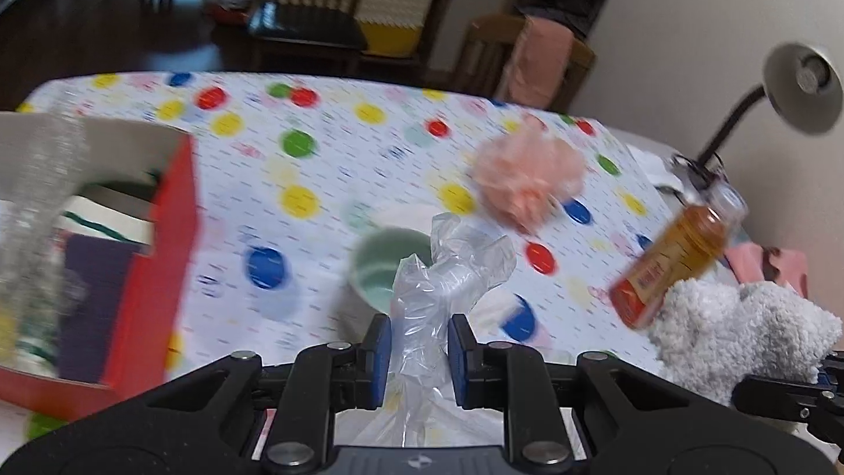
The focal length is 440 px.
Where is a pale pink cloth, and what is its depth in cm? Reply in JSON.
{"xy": [527, 167], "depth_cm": 46.6}
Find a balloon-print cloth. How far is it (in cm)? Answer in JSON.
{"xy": [298, 159], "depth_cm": 47.3}
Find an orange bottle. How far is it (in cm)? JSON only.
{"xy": [695, 236], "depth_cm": 36.0}
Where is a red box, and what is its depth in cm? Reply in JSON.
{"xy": [149, 304], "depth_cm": 23.0}
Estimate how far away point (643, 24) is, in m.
0.98
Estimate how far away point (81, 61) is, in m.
1.65
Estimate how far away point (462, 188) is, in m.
0.52
